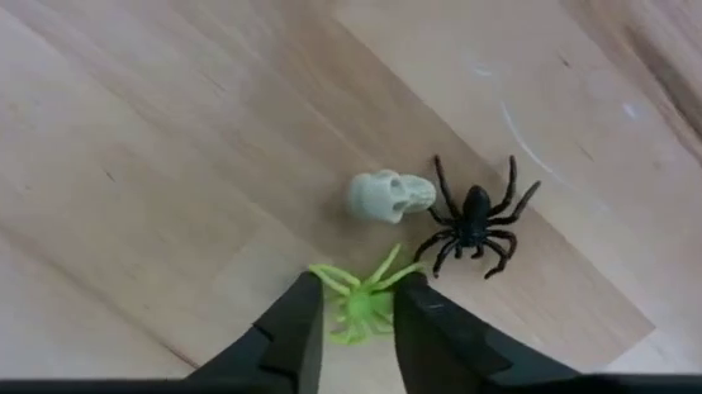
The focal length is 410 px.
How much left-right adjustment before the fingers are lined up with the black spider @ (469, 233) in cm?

2.3 centimetres to the right

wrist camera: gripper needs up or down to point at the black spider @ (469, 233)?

up

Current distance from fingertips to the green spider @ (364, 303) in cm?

0.5 centimetres

